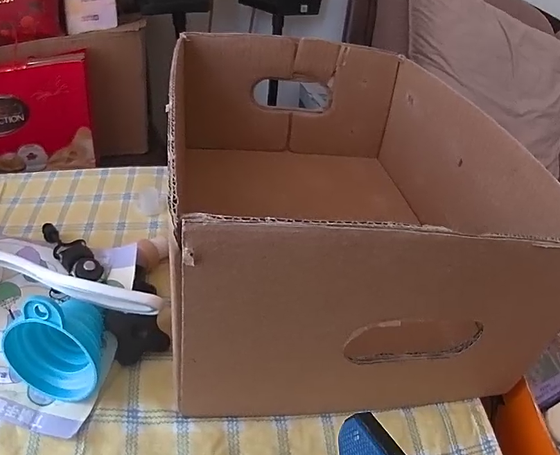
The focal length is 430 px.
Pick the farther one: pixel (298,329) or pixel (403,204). pixel (403,204)
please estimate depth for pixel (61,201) about 38.0 centimeters
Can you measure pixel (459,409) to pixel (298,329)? about 16.4 centimeters
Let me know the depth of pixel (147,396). about 23.4 centimeters
